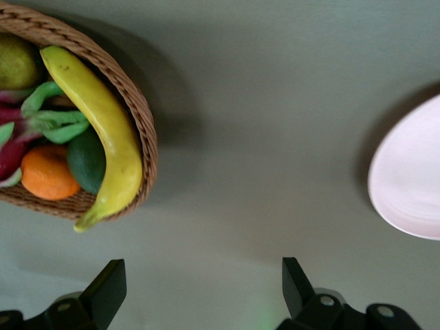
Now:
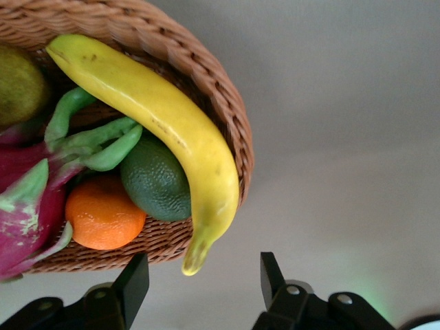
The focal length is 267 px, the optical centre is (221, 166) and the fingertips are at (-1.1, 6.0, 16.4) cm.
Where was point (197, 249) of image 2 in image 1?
[90, 216]
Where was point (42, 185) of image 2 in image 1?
[5, 139]
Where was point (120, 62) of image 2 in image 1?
[84, 76]
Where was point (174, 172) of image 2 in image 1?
[100, 161]
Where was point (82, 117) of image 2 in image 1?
[58, 98]
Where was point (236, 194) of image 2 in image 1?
[133, 190]
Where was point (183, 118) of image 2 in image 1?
[113, 127]
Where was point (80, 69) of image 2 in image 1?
[55, 73]
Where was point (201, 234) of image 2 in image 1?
[96, 208]
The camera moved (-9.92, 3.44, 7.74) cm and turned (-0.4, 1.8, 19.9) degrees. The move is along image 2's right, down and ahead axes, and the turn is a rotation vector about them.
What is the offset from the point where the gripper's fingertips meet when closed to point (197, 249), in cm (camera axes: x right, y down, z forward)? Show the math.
Match in image 1: (90, 216)
Lens distortion: small
Corrected for the turn = (90, 216) rotated by (0.4, -1.8, -19.9) degrees = (105, 258)
Parallax in x = 105 - 197 = -92 px
Pixels from centre = 105 - 221 = -116 px
Depth = (focal length * move right - pixels from centre * move ahead) / parallax = (267 * (-9.92) - (-116) * 7.74) / (-92) = (-2648.64 - (-897.84)) / (-92) = -1750.8 / (-92) = 19.0 cm
Right of the camera = (x - centre x) * depth / focal length = (197 - 221) * 19.0 / 267 = -1.7 cm
Down from the camera = (y - centre y) * depth / focal length = (249 - 166) * 19.0 / 267 = 5.9 cm
Offset = (right, down, depth) - fingertips = (-1.7, 5.9, 19.0) - (-1.1, 6.0, 16.4) = (-0.6, -0.1, 2.6) cm
If I closed now, would that point be between the fingertips? no
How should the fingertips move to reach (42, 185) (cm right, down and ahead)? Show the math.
Match in image 1: (5, 139)
Lens distortion: small
Corrected for the turn = (5, 139) rotated by (0.4, -1.8, -19.9) degrees = (-6, 215)
Parallax in x = -6 - 42 = -48 px
Pixels from centre = -6 - 221 = -227 px
Depth = (focal length * move right - pixels from centre * move ahead) / parallax = (267 * (-9.92) - (-227) * 7.74) / (-48) = (-2648.64 - (-1756.98)) / (-48) = -891.66 / (-48) = 18.6 cm
Right of the camera: about -12.7 cm
Down from the camera: about 1.4 cm
Offset = (right, down, depth) - fingertips = (-12.7, 1.4, 18.6) - (-1.1, 6.0, 16.4) = (-11.6, -4.6, 2.2) cm
If I closed now, would that point be between the fingertips? no
